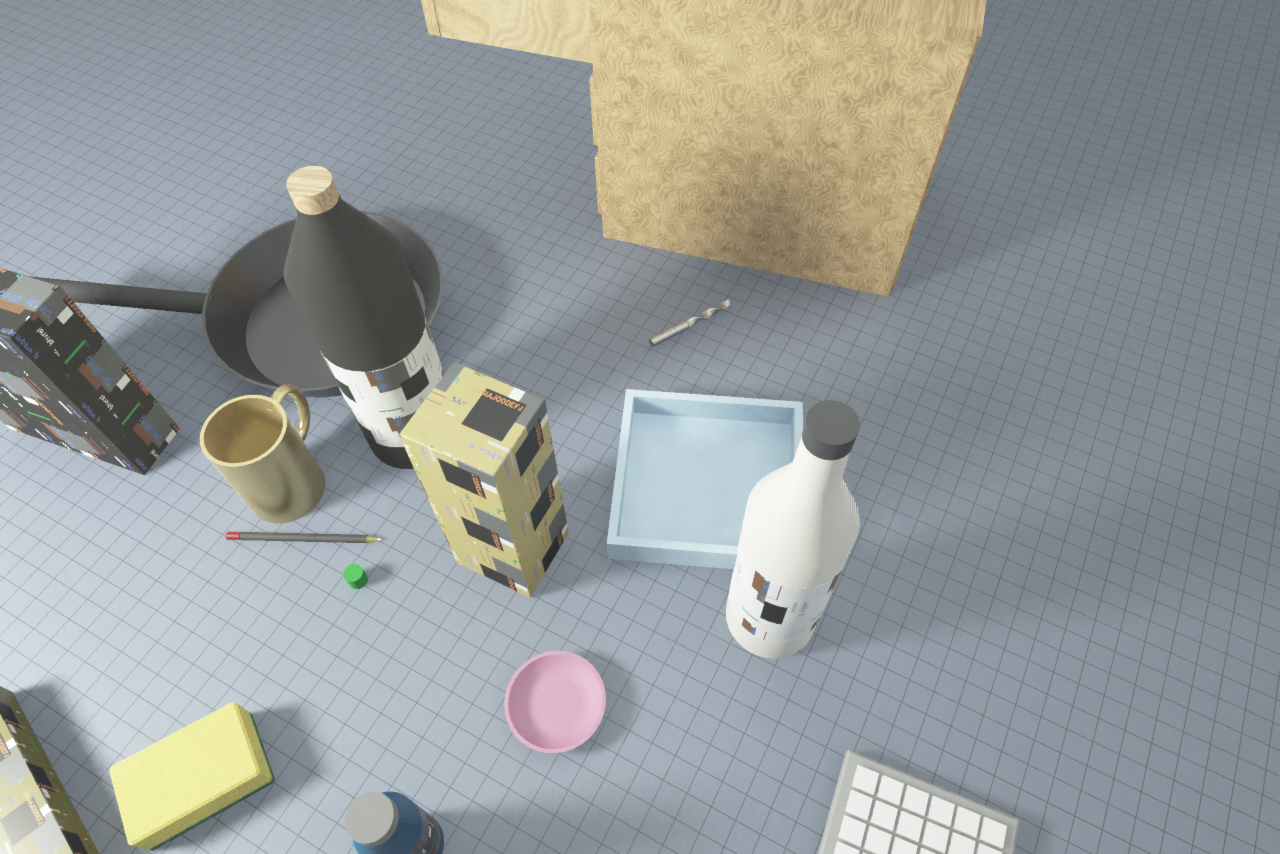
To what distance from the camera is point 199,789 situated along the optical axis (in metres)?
0.64

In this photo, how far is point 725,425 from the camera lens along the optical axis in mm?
845

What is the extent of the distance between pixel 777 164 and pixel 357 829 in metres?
0.66

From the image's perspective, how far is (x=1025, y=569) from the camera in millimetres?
765

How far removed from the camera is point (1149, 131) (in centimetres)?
107.4

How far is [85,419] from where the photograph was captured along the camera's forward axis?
0.75 m

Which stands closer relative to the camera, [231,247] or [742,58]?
[742,58]

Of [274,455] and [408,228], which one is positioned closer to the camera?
[274,455]

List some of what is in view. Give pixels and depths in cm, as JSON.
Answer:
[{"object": "pen", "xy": [300, 537], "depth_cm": 78.0}, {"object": "tray", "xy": [693, 473], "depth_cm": 81.6}]

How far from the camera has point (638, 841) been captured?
651 mm

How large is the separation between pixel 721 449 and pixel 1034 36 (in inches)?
31.25

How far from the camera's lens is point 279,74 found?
1151mm

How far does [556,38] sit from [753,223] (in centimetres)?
26.3

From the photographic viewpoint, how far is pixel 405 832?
1.855ft

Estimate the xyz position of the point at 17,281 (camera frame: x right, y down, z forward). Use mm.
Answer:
(-484, -113, 680)

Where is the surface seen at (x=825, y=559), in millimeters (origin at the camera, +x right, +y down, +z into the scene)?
(120, 86, 566)

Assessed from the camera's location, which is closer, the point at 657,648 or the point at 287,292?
the point at 657,648

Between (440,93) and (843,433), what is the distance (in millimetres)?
856
